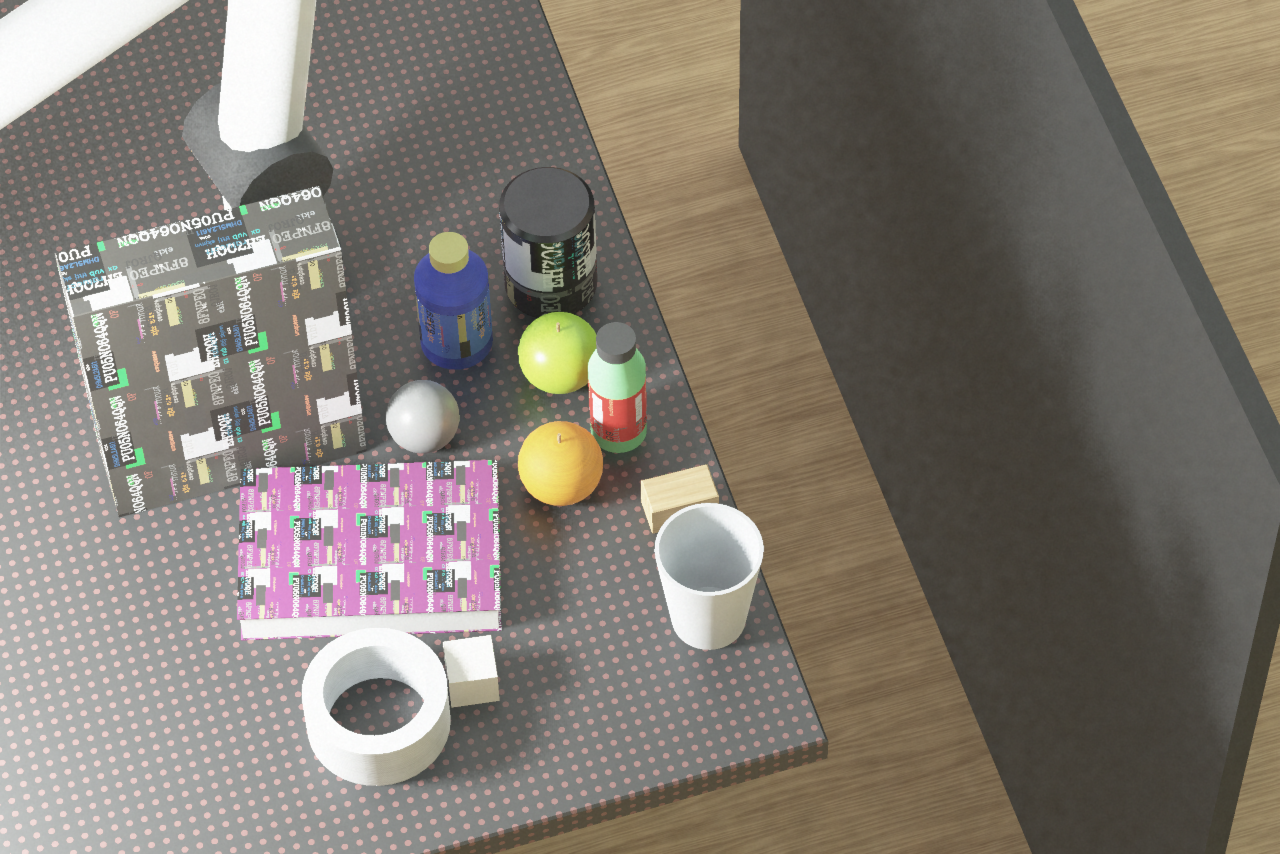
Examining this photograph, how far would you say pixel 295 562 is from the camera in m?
2.992

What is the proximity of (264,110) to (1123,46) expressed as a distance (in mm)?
1717

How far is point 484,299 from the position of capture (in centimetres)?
307.3

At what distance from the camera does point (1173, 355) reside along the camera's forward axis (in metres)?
3.002

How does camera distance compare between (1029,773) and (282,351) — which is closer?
(282,351)

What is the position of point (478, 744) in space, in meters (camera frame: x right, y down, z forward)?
(-0.119, 0.235, 2.939)

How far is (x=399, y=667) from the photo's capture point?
9.683 ft

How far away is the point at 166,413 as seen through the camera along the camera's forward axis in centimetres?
296.0

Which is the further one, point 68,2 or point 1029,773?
point 1029,773

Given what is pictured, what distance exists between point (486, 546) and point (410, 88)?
0.472 meters

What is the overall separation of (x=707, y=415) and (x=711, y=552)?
1.216 metres

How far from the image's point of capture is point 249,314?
9.485 feet

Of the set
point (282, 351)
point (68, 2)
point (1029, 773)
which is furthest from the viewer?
point (1029, 773)

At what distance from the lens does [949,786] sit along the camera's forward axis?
12.924 feet

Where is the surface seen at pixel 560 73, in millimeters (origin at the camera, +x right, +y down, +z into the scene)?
(-66, -292, 3288)

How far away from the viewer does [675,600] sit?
2.924m

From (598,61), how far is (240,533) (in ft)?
5.078
